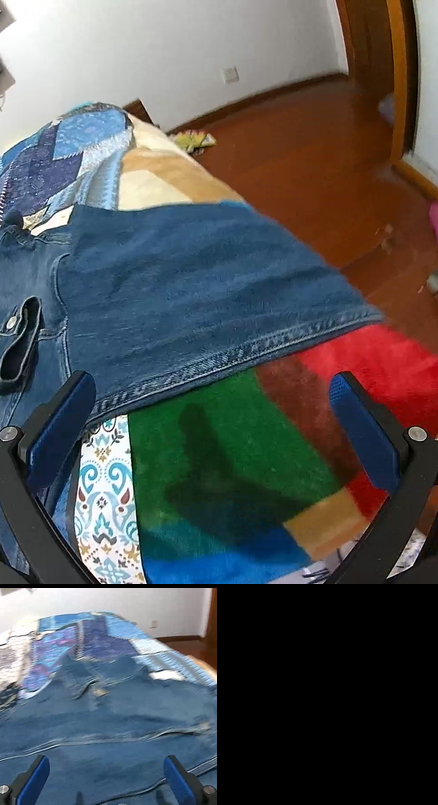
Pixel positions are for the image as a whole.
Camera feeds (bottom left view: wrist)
Prompt: Which sits closer to the camera, the spot at (206,734) or the spot at (187,787), in this frame?
Response: the spot at (187,787)

Prompt: For this image, is the camera closer to the blue patchwork quilt at (90,635) or not, when compared with the spot at (67,665)? (yes/no)
Response: no

Prompt: Guess how far the spot at (118,755) is from the lens.
Response: around 20.2 cm

Prompt: What's the z-distance of the spot at (191,594) from the camera?
Response: around 143.2 cm

Prompt: From the camera, how far is the spot at (9,664)?
Response: around 45.1 cm

Prompt: Determine whether the spot at (18,651) is positioned at a distance of less than 20 cm from the camera. (yes/no)
Response: no

Prompt: Estimate how far the blue patchwork quilt at (90,635) lies from the spot at (191,594) in the physical scene.
Response: around 178.1 cm

